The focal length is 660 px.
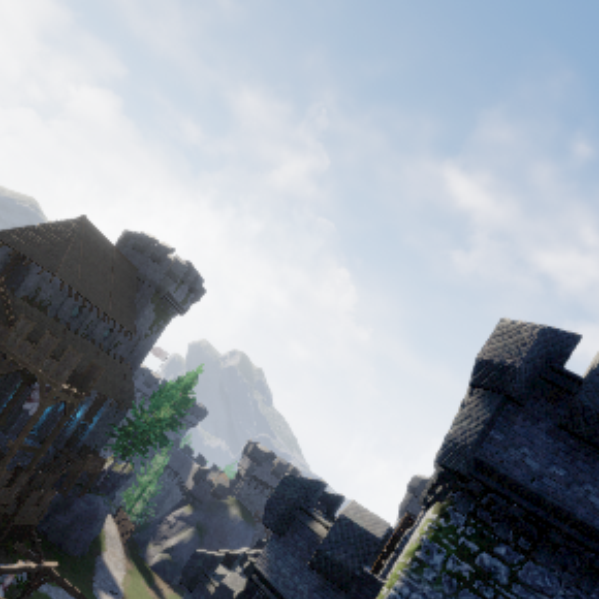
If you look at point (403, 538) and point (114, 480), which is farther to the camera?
point (114, 480)

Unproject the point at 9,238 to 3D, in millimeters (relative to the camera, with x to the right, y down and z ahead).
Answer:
(-22465, -4469, 50293)

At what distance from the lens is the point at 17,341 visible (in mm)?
39327

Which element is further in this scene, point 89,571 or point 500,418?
point 89,571

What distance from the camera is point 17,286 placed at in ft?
160

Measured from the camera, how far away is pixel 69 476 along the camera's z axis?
53164 millimetres

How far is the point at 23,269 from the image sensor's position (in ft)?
176

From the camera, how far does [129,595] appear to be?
56.2 meters

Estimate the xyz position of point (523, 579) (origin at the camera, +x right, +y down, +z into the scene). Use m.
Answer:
(4.97, 6.31, 14.51)

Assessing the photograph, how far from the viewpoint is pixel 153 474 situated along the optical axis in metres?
74.0

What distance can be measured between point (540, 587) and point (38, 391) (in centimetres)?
3434

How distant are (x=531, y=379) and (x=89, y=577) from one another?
167 ft

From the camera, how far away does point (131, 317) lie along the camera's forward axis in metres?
62.0

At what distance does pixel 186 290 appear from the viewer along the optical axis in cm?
6734

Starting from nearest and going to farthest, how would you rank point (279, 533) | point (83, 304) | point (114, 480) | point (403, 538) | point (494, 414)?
point (494, 414) < point (279, 533) < point (403, 538) < point (83, 304) < point (114, 480)

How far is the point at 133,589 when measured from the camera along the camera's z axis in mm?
58501

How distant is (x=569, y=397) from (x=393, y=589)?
19.6 feet

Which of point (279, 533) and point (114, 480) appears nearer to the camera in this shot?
point (279, 533)

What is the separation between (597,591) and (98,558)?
56.1 metres

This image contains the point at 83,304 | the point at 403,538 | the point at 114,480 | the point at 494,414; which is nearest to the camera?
the point at 494,414

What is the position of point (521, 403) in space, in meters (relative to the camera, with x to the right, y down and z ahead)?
(5.03, 2.47, 15.30)

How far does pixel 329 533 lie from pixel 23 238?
133 ft

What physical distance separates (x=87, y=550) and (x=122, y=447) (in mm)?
10134
